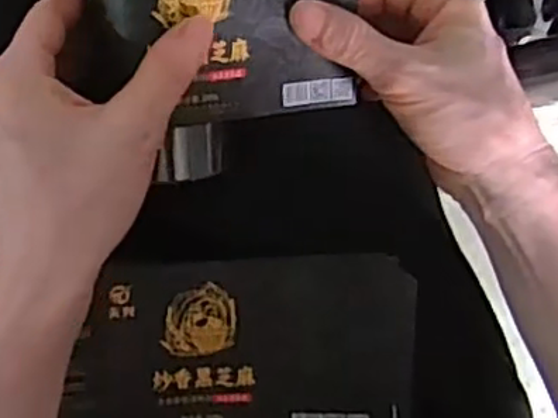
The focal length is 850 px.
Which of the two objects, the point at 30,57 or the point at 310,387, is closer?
the point at 30,57

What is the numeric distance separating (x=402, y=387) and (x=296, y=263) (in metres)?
0.080

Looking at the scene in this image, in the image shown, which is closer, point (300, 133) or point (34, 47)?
point (34, 47)

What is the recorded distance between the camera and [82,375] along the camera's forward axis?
0.419m

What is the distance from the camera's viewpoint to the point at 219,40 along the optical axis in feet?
1.250

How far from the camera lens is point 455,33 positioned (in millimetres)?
393

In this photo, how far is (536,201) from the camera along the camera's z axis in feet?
1.253

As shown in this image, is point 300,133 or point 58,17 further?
point 300,133

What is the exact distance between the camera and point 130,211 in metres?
0.349

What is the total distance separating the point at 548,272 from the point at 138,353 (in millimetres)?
200

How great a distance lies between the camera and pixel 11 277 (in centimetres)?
33.8

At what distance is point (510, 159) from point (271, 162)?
0.803 ft

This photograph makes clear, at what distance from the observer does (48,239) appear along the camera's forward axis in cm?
33.2

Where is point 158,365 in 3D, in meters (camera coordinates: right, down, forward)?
(-0.061, 0.078, 0.430)

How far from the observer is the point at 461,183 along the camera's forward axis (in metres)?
0.400

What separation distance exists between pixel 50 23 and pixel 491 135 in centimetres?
20.0

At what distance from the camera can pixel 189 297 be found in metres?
0.428

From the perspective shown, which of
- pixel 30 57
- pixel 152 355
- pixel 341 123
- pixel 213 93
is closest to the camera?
pixel 30 57

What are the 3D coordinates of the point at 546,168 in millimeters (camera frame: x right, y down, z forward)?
(117, -19, 381)

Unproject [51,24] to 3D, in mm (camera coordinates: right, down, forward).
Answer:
(-101, -81, 364)

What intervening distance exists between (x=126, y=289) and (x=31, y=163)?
4.27 inches

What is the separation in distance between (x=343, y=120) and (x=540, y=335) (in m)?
0.224

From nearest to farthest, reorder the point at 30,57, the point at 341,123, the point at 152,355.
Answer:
the point at 30,57, the point at 152,355, the point at 341,123
